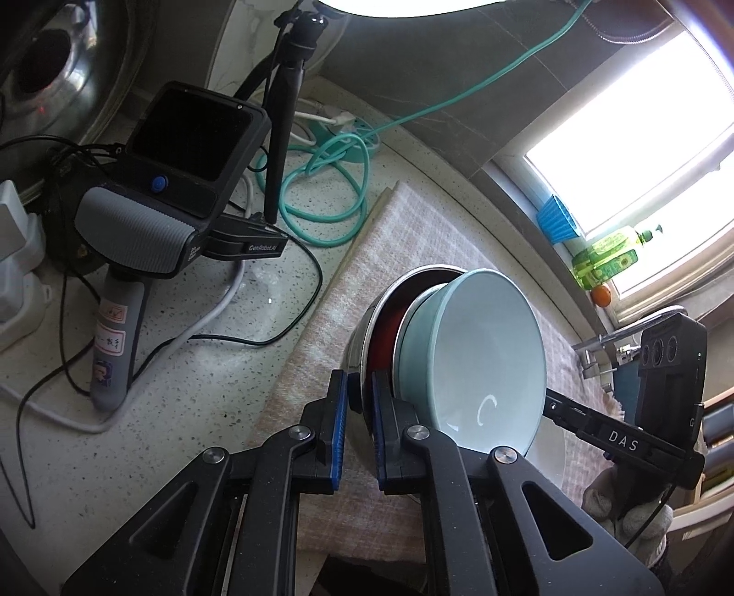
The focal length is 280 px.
Measured in 3D, the distance from the pink checked cloth at (413, 239) to the nested light blue bowl at (486, 358) is 21 centimeters.
By my estimate, pixel (382, 134) is 45 centimeters from the camera.
By my estimate, the nested light blue bowl at (486, 358) is 16 centimeters from the camera.
Between the black tripod at (285, 114) and the pink checked cloth at (413, 239), the one that lies farther from the camera is the pink checked cloth.
From the camera, pixel (375, 205) is more distant than pixel (357, 298) by 7 centimeters.
From the lens, pixel (336, 289) is about 25 centimeters away.
Pixel (232, 85) sits 23 centimeters from the camera.
